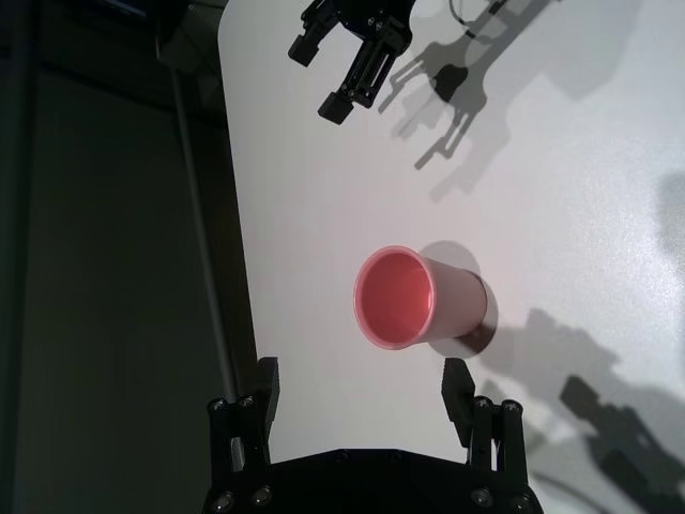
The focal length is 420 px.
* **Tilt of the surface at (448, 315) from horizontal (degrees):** 83
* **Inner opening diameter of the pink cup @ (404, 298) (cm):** 6
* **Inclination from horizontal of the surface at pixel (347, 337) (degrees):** 0
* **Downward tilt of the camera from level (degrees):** 44
